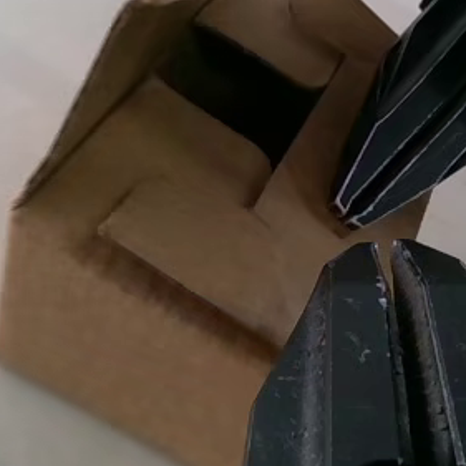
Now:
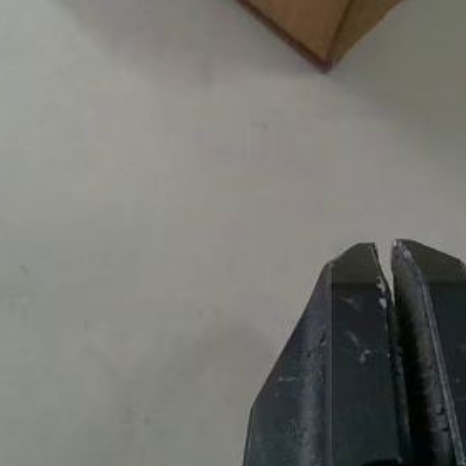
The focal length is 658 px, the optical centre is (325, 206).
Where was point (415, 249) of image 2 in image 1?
on the gripper
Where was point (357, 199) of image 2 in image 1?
out of view
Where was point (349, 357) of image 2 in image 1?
on the gripper
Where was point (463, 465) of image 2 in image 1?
on the gripper
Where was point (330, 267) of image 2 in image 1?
on the gripper
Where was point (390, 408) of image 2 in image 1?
on the gripper
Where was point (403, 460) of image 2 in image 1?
on the gripper
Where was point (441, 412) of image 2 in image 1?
on the gripper
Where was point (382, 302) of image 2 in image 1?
on the gripper
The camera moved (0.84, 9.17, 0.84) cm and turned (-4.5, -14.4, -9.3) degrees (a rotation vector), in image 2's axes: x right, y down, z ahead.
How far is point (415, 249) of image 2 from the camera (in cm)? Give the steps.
Same point in image 1: it moves with the camera, so can't triangulate
Estimated depth ≈ 8.7 cm
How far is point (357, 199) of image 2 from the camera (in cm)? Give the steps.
Same point in image 1: out of view, so can't triangulate
Estimated depth ≈ 12.9 cm
